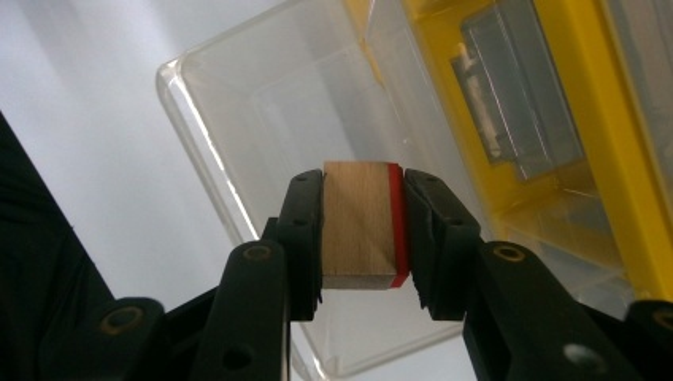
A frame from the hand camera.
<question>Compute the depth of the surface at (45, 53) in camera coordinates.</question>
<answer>28.2 cm.</answer>
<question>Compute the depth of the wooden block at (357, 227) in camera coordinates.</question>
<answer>8.2 cm.</answer>
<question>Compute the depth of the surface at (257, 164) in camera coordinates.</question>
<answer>30.1 cm.</answer>
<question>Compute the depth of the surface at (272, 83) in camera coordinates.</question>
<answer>29.2 cm.</answer>
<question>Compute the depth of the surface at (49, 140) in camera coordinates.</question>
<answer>29.1 cm.</answer>
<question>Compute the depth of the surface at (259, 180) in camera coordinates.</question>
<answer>30.3 cm.</answer>
